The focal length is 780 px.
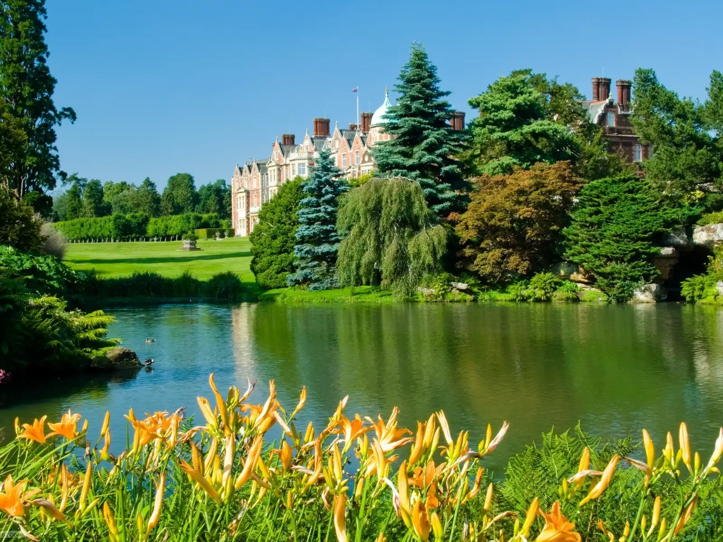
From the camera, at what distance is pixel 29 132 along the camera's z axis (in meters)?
32.1

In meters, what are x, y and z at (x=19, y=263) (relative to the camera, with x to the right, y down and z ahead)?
(-6.29, -0.15, 14.26)

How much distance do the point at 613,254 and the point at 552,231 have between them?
2526 millimetres

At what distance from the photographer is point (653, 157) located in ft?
90.3

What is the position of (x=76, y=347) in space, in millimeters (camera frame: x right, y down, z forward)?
(-4076, 1094, 11072)

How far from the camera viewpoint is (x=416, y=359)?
485 inches

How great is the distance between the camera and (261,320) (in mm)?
19165

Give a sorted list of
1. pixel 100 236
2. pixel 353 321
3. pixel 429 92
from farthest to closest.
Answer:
pixel 100 236, pixel 429 92, pixel 353 321

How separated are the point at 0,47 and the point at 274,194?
12.6 metres

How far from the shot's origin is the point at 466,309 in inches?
832

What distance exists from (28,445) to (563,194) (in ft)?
79.0

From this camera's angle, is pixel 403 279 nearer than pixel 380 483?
No

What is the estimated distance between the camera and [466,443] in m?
2.21

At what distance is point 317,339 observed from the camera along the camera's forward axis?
49.5 ft

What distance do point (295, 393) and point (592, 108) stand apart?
44.4 metres

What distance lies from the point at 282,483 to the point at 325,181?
26411 mm

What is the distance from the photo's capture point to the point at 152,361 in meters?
12.0

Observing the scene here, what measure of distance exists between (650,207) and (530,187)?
12.1ft

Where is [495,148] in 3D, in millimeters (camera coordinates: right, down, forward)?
(5099, -4670, 29658)

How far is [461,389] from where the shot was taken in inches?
382

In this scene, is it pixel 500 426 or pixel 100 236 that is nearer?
pixel 500 426

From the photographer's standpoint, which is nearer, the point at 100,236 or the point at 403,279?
the point at 403,279

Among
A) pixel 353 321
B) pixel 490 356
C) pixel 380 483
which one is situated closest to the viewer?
pixel 380 483
